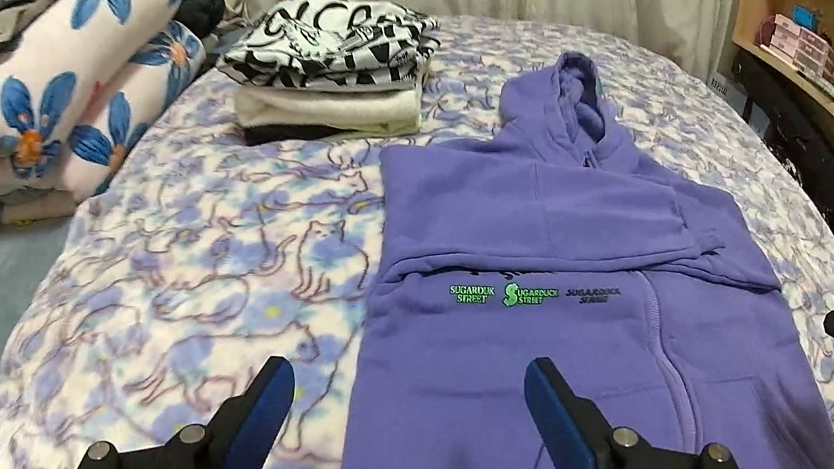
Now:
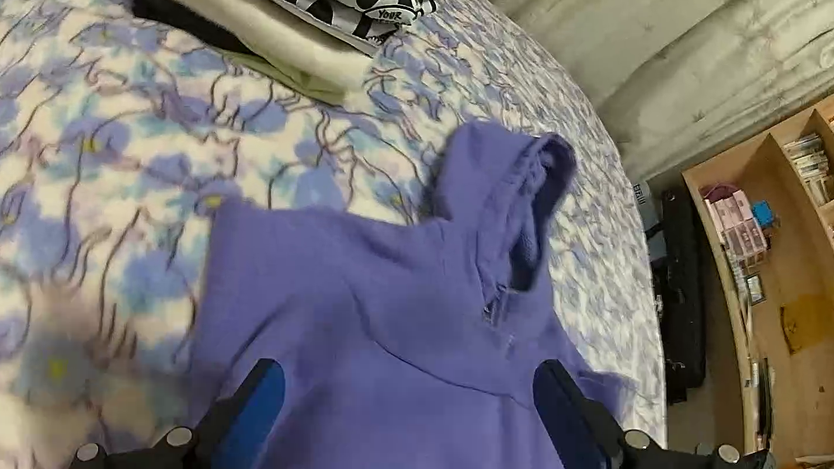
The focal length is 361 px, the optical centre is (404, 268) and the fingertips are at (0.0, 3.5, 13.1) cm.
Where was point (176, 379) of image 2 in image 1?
[362, 296]
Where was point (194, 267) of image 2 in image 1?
[360, 237]
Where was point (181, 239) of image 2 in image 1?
[345, 227]
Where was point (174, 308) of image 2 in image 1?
[352, 260]
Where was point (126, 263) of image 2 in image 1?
[312, 246]
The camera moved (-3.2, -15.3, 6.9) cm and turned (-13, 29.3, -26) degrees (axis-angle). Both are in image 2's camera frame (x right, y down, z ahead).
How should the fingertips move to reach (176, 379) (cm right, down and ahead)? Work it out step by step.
Match in image 1: (362, 296)
Lens distortion: too large to triangulate
Depth by eye: about 17.3 cm
Right of the camera: about -13.3 cm
Down from the camera: about 6.5 cm
From the fingertips = (right, down, depth) - fingertips = (-13.3, 6.5, 17.3) - (0.0, 3.5, 13.1) = (-13.3, 3.0, 4.2) cm
Between the fingers? no
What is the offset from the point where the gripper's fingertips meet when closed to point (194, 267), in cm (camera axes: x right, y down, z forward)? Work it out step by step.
Match in image 1: (360, 237)
Lens distortion: noticeable, but triangulation still works here
Corrected for the turn = (360, 237) rotated by (13, -29.3, 26) degrees = (185, 65)
Parallax in y = 65 - 267 = -202 px
Pixels from centre = 65 - 268 = -203 px
Depth = (focal length * move down - pixels from centre * move ahead) / parallax = (361 * (-15.3) - (-203) * 6.9) / (-202) = (-5523.3 - (-1400.7)) / (-202) = -4122.6 / (-202) = 20.4 cm
Right of the camera: about -13.5 cm
Down from the camera: about -0.1 cm
From the fingertips = (right, down, depth) - fingertips = (-13.5, -0.1, 20.4) - (0.0, 3.5, 13.1) = (-13.5, -3.6, 7.3) cm
Between the fingers? no
